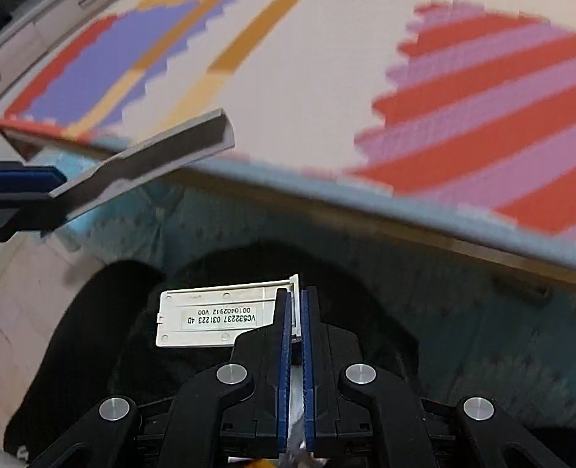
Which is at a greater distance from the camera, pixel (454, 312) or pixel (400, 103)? Pixel (454, 312).
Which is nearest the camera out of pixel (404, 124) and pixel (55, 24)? Pixel (404, 124).
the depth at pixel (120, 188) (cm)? 13.3 centimetres.
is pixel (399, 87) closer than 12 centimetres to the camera No.
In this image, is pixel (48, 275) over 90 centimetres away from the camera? Yes.
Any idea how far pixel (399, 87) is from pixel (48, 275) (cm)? 140.4 centimetres.
